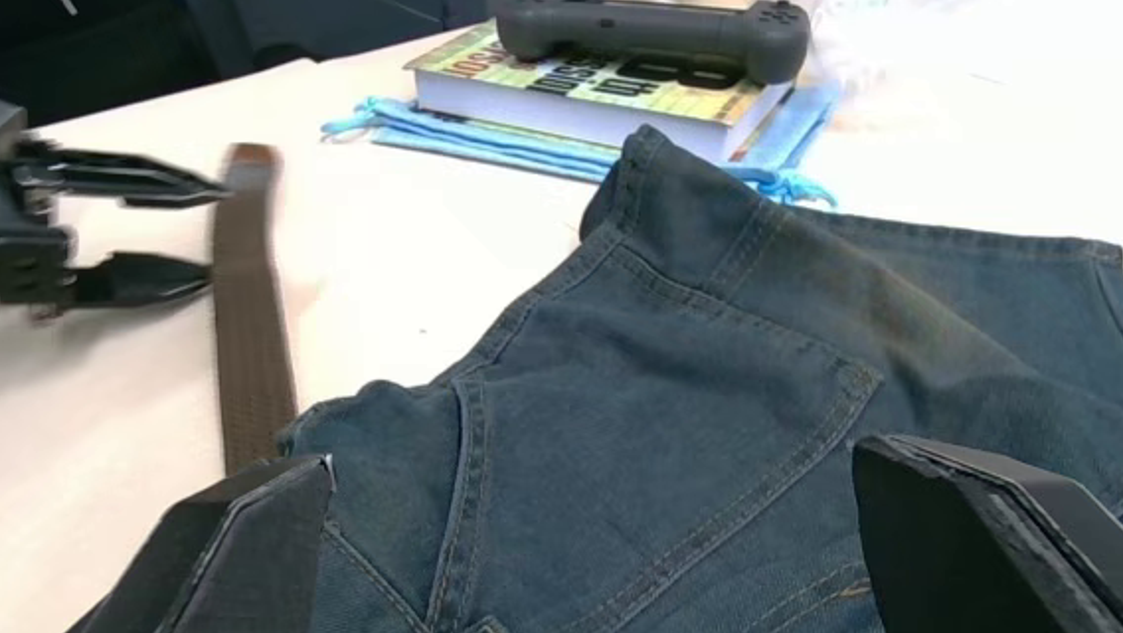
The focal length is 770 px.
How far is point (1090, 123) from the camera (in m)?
0.512
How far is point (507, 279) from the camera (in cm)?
40.0
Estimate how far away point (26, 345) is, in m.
0.373
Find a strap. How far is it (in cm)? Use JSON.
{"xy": [256, 366], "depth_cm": 34.9}
